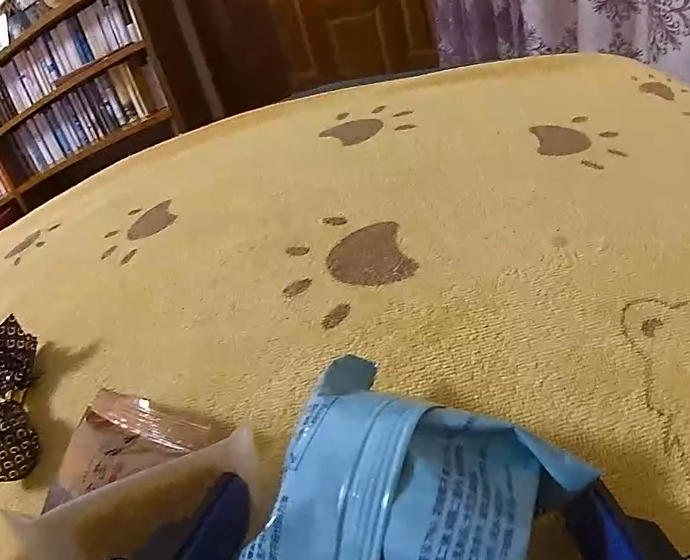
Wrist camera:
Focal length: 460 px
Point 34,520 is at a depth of 9 cm.
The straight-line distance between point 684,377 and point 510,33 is 113 cm.
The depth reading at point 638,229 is 17 cm.
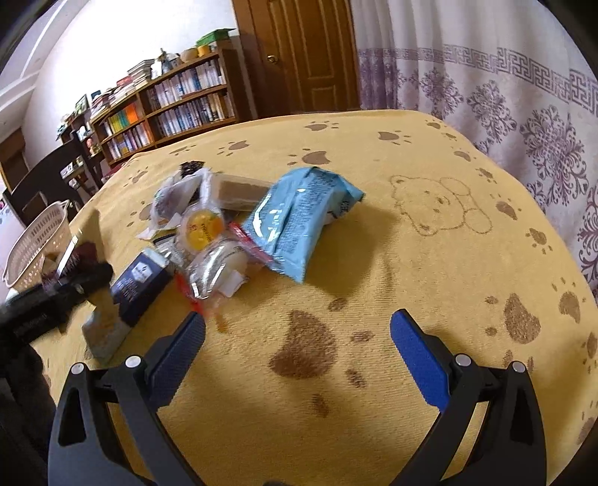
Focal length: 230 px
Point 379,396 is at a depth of 10 cm.
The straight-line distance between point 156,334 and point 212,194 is 13 cm.
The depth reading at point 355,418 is 9 cm.
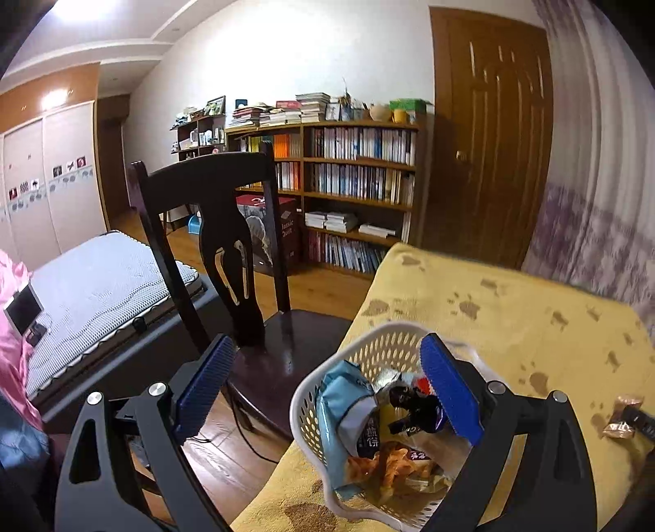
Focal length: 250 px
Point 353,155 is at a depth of 157 cm.
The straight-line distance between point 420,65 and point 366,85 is 43 cm.
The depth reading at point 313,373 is 17 cm.
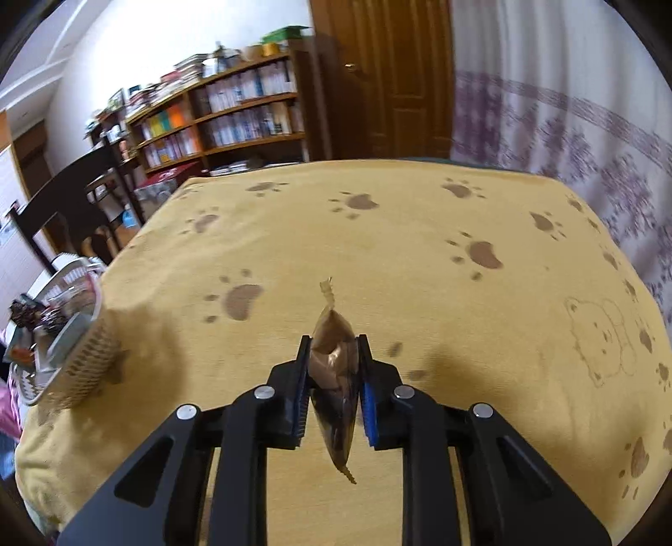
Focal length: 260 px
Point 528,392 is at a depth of 14 cm.
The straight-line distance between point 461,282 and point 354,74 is 156 cm.
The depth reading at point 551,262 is 22 cm.
